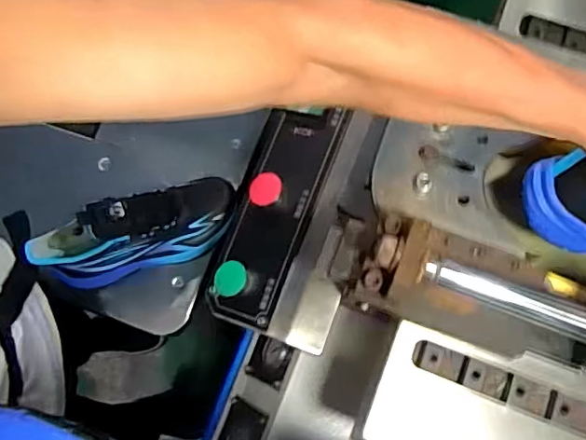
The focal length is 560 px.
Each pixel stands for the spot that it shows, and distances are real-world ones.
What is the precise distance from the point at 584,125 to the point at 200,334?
1.143 meters

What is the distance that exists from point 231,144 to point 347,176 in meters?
0.261

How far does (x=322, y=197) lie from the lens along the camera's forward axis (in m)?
0.632

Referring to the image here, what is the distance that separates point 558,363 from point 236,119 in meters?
0.536

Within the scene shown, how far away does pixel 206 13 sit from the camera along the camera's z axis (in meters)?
0.289

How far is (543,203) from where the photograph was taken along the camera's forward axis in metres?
0.509

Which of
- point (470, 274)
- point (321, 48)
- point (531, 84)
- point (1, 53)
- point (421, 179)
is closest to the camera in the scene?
point (1, 53)

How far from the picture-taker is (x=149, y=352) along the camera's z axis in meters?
1.382

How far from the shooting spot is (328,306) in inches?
23.55

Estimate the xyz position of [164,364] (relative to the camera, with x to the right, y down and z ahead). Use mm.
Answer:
(-314, 352, 1370)

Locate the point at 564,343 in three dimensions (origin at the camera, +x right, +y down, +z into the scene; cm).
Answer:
(22.8, 10.4, 47.1)

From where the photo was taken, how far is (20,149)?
805 millimetres

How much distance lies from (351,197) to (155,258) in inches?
11.54

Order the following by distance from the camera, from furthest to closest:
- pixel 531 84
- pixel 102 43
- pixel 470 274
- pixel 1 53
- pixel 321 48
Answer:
pixel 470 274, pixel 531 84, pixel 321 48, pixel 102 43, pixel 1 53

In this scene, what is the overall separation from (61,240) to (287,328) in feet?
0.989

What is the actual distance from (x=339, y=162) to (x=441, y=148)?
13.1 centimetres

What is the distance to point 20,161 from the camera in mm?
804

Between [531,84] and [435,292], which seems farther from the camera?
[435,292]

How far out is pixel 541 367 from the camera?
0.494m

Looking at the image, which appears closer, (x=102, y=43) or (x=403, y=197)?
(x=102, y=43)

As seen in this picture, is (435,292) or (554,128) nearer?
(554,128)

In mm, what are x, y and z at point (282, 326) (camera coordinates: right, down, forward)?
(-11, 114, 602)

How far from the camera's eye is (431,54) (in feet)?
1.119
